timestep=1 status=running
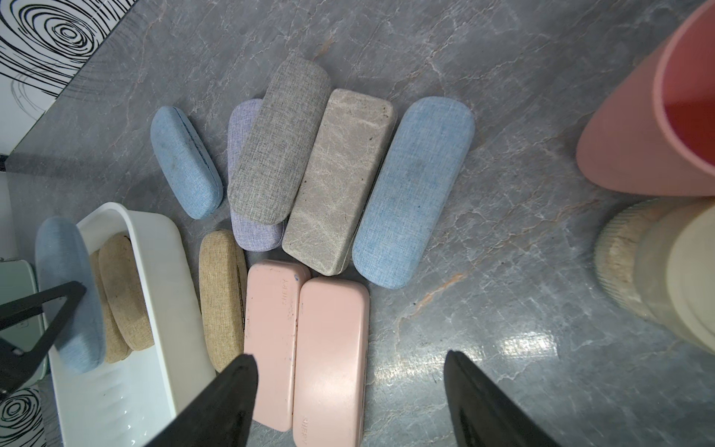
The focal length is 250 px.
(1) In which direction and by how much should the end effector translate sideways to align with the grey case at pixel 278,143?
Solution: Estimate: 7.0 cm left.
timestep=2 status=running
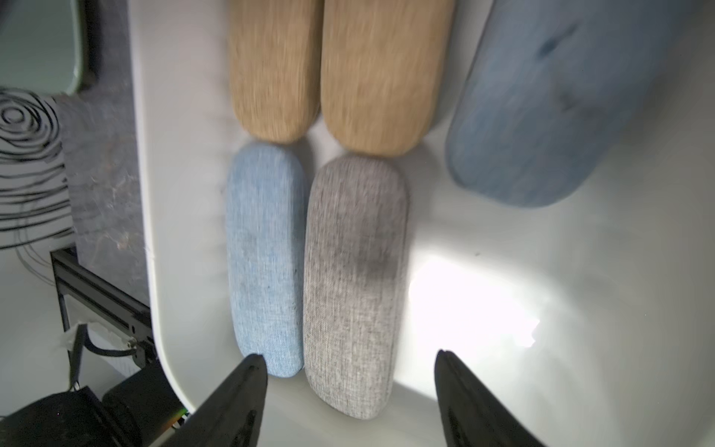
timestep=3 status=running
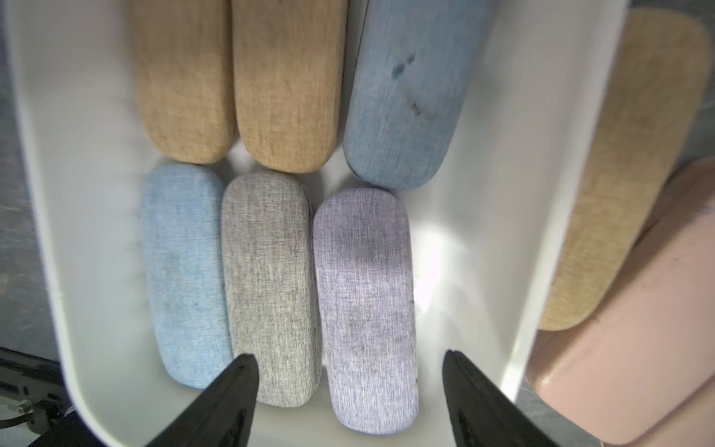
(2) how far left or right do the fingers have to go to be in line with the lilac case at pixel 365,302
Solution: 0.8 cm right to line up with the lilac case at pixel 365,302.
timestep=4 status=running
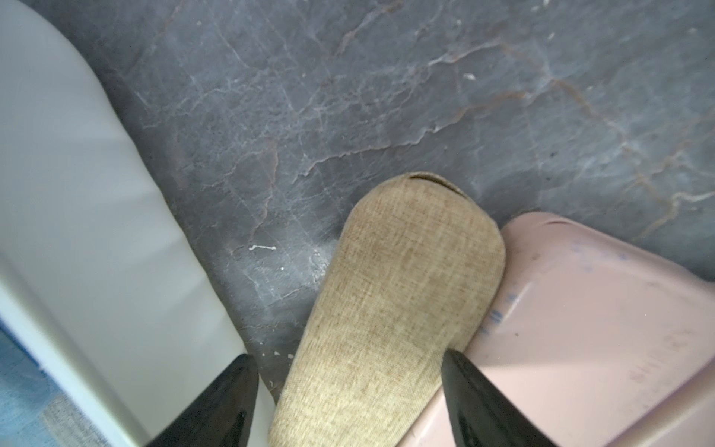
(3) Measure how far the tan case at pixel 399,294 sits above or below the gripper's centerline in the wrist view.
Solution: 2.6 cm up.
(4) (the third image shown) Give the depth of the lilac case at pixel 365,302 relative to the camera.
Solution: About 15.1 cm from the camera.
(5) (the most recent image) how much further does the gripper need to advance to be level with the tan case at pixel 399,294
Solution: That'd be 0.7 cm.
